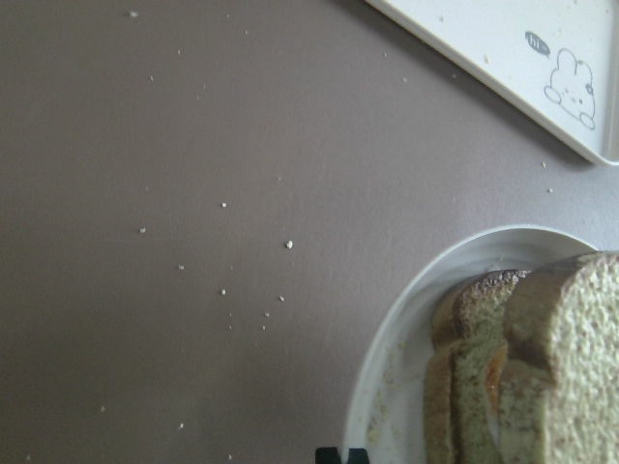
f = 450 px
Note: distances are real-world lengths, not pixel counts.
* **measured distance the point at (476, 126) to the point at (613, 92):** 0.194 m.
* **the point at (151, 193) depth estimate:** 0.235 m.
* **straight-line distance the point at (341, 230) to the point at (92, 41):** 0.174 m.
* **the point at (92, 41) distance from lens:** 0.242 m.
